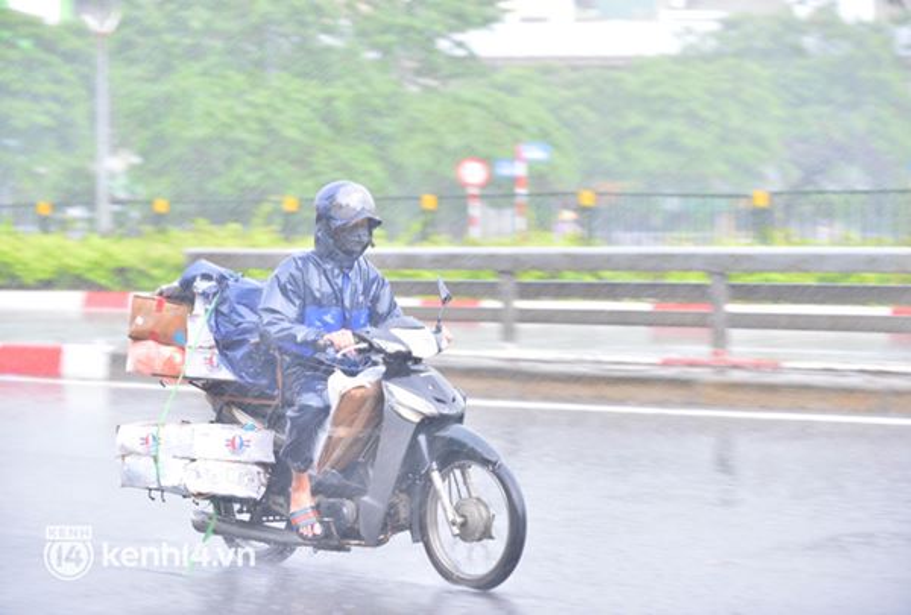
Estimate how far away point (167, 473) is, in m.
12.38
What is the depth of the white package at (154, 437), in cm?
1236.7
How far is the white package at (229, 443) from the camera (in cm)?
1205.5
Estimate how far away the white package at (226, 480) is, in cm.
1208.6
